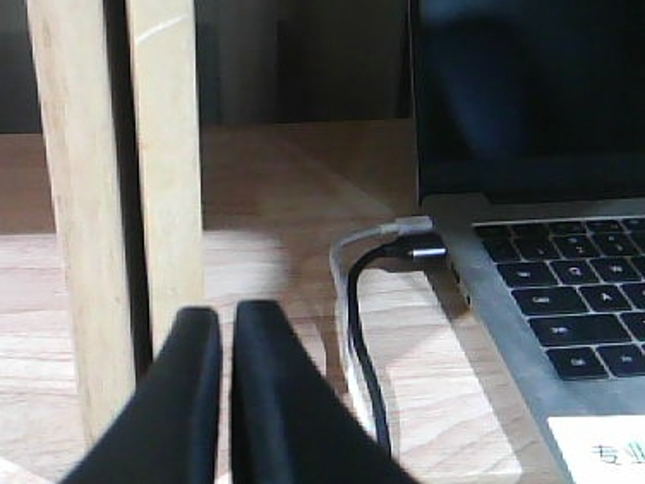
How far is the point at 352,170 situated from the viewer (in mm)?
513

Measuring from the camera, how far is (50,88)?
0.216m

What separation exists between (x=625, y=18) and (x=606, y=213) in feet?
0.342

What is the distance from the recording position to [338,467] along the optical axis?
8.0 centimetres

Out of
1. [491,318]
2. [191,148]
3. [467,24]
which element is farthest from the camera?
[467,24]

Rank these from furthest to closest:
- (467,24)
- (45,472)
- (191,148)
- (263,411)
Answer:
1. (467,24)
2. (45,472)
3. (191,148)
4. (263,411)

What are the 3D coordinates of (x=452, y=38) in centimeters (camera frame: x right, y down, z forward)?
(6.8, -10.7, 44.8)

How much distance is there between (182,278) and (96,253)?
0.029 metres

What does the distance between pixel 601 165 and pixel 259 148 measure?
0.653 feet

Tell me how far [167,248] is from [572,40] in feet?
0.947

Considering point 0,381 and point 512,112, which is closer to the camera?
point 0,381

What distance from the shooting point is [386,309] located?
400mm

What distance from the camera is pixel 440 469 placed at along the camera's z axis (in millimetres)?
326

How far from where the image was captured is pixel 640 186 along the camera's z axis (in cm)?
47.4

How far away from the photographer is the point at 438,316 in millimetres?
398

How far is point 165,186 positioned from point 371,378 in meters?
0.133

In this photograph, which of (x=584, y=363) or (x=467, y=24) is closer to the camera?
(x=584, y=363)

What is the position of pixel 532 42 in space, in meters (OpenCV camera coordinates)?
(0.110, -0.105, 0.453)

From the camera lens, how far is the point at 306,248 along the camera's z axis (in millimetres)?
439

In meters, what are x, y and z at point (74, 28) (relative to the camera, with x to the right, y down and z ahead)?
(-0.064, -0.055, 0.211)

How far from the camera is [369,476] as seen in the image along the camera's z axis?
79mm

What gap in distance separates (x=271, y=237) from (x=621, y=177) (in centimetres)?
18.9

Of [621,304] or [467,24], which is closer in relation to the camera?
[621,304]
